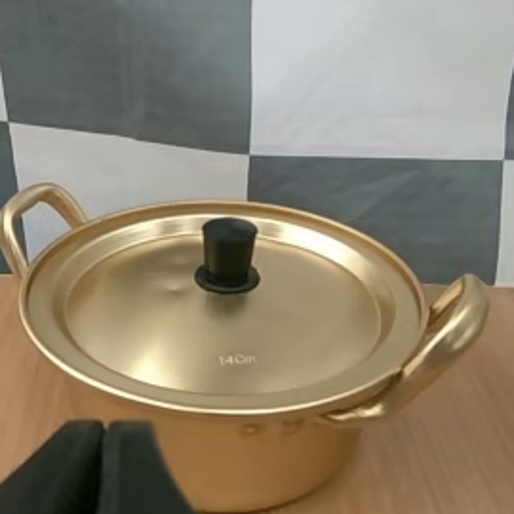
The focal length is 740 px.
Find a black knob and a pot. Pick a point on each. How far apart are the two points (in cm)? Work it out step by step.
Black knob: at (227, 273), depth ~ 31.9 cm
Pot: at (257, 330), depth ~ 29.6 cm
Gap across the image ~ 2.5 cm
Depth gap = 31.9 - 29.6 = 2.3 cm
Total distance = sqrt(gap across the image**2 + depth gap**2) = sqrt(2.5**2 + 2.3**2) = 3.4 cm
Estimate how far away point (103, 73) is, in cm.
44.8
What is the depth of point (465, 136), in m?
0.449
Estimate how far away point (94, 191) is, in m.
0.481
